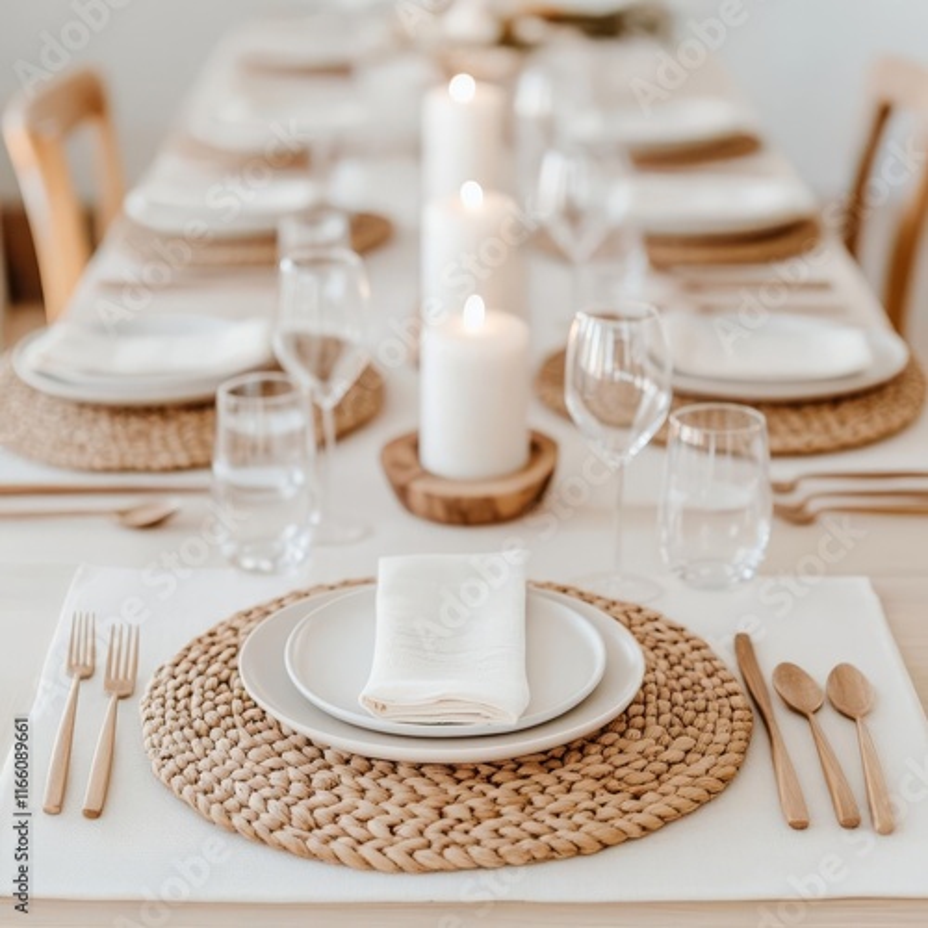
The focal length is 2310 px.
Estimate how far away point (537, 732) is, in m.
1.413
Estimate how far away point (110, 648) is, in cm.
154.7
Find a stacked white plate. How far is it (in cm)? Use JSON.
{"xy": [340, 667], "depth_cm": 147.8}
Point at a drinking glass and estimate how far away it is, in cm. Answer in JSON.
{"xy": [620, 405], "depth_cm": 164.0}
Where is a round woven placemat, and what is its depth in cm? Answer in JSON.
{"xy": [448, 799], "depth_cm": 137.2}
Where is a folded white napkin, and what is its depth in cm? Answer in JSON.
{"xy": [153, 348], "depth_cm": 204.2}
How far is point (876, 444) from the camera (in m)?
1.883
